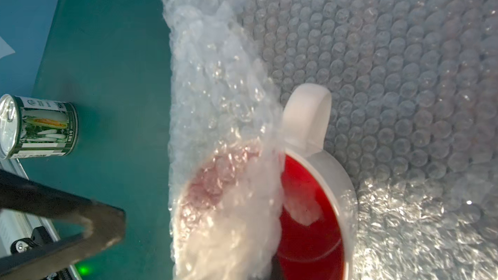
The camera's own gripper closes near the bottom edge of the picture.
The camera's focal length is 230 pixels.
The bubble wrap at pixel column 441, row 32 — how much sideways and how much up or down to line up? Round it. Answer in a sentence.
Correction is 11cm right and 8cm up.
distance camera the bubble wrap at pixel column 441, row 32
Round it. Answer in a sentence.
It's roughly 14cm from the lens.
